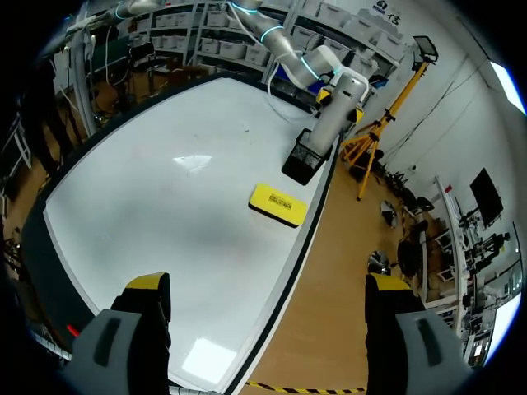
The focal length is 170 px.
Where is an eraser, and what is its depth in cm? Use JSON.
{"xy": [279, 205], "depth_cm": 33.0}
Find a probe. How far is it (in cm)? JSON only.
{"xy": [337, 108], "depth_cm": 25.6}
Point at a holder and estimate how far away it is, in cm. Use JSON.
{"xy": [304, 160], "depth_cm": 36.9}
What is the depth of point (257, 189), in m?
0.333
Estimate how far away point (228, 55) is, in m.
1.519
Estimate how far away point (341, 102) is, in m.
0.244
